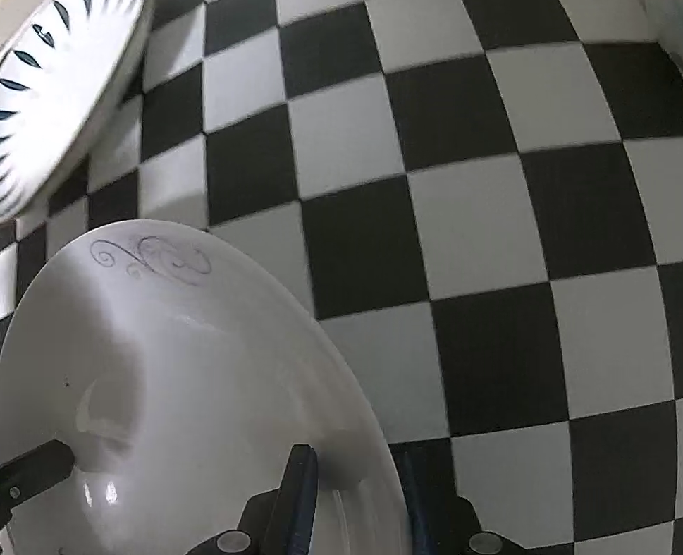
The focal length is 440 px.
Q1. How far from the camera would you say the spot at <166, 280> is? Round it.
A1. The camera is 12 cm from the spot at <166, 280>.

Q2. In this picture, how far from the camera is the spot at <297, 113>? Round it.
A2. The depth is 15 cm.

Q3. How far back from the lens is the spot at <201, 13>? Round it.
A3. That's 18 cm.

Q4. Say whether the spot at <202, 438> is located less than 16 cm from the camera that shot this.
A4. yes

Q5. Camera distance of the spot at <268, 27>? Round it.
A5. Roughly 16 cm.

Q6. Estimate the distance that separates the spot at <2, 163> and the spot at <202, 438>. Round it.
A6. About 24 cm, straight-line.

